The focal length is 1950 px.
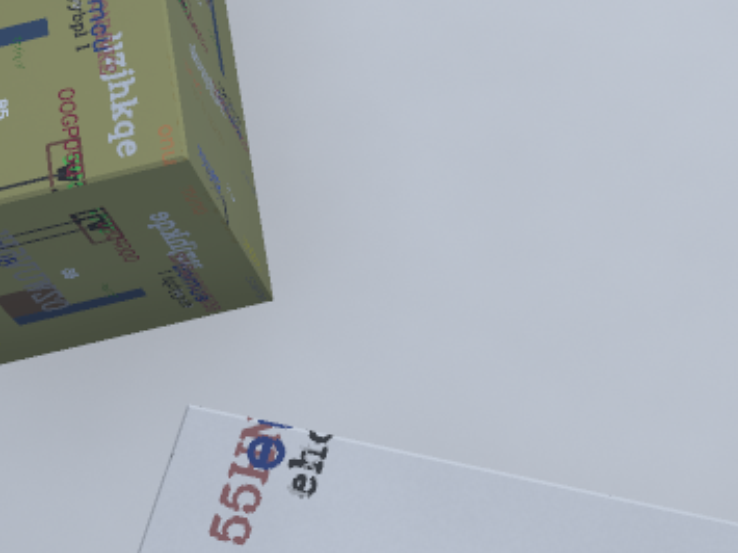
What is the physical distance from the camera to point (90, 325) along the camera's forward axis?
1.477ft

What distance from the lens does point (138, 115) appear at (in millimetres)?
394

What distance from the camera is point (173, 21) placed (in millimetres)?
408

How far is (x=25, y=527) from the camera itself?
0.445 metres

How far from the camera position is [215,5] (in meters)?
0.471

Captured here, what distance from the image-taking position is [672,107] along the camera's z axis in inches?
17.96

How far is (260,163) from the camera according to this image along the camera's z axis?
1.544 ft

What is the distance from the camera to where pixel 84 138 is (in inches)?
15.52

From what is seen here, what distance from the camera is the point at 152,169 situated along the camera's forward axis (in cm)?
39.0
